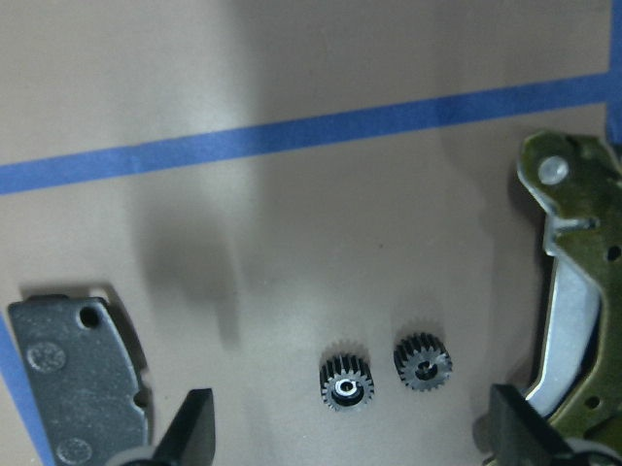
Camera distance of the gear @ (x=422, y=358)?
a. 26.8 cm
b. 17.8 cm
b
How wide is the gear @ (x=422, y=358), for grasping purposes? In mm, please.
21 mm
